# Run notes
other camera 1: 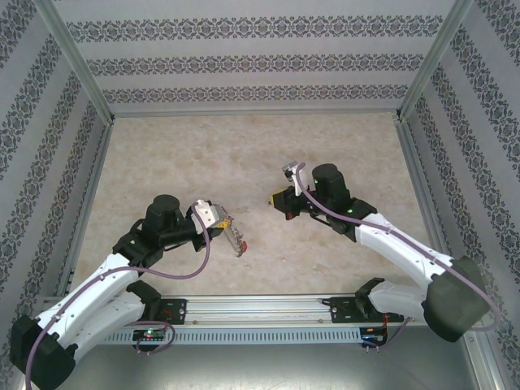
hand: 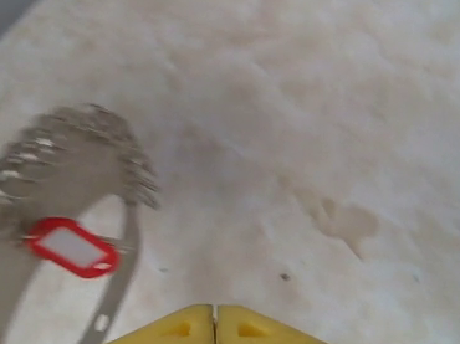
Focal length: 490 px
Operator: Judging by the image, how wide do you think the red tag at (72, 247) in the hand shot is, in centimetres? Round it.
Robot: Probably around 2 cm.
